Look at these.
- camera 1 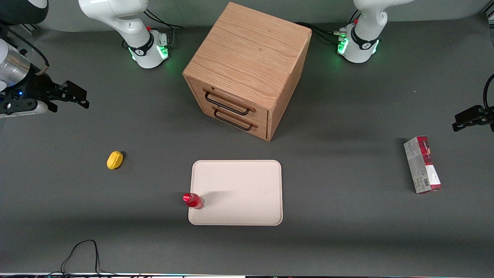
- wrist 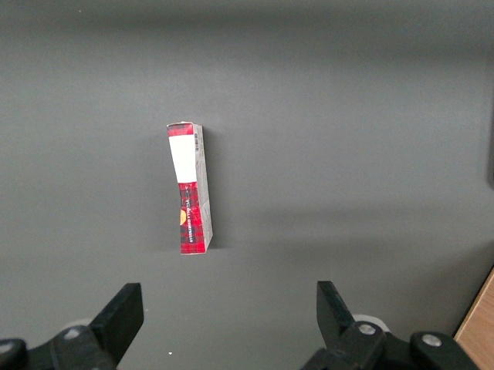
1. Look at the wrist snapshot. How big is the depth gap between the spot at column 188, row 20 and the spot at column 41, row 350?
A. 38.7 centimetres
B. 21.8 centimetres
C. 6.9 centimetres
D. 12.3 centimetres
A. 38.7 centimetres
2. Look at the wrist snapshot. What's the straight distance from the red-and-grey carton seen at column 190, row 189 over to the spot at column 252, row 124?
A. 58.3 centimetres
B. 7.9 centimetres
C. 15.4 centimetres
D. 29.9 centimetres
C. 15.4 centimetres
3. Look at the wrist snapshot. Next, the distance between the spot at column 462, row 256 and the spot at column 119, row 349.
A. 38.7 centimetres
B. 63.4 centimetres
B. 63.4 centimetres
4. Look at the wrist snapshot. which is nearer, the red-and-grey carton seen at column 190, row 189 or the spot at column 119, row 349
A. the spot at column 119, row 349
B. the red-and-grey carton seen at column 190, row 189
A. the spot at column 119, row 349
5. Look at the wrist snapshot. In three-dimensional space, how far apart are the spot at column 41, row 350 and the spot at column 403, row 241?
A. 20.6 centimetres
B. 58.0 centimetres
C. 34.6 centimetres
B. 58.0 centimetres
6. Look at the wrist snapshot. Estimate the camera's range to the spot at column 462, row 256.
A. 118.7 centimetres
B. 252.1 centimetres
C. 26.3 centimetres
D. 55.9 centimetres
D. 55.9 centimetres
